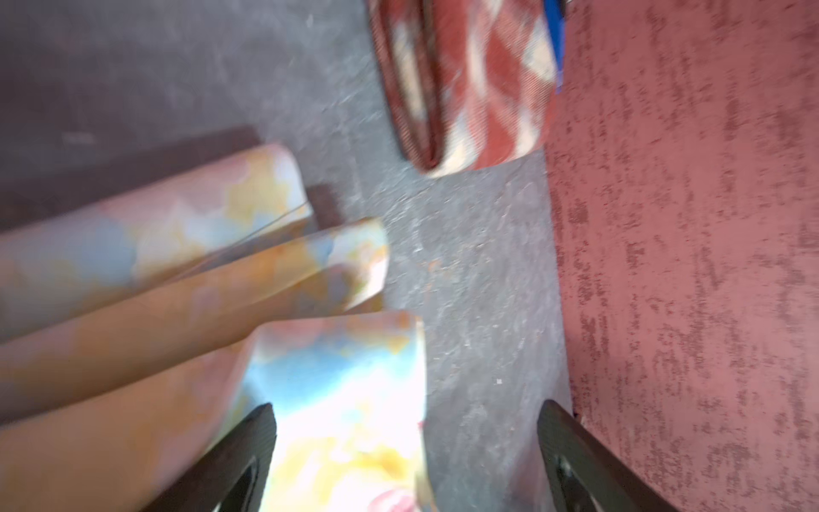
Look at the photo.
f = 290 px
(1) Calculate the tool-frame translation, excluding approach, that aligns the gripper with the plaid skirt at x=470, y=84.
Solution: 4.4 cm right / 9.6 cm up
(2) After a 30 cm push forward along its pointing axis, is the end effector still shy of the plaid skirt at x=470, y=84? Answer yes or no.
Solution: no
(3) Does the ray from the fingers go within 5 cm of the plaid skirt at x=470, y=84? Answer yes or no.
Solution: no
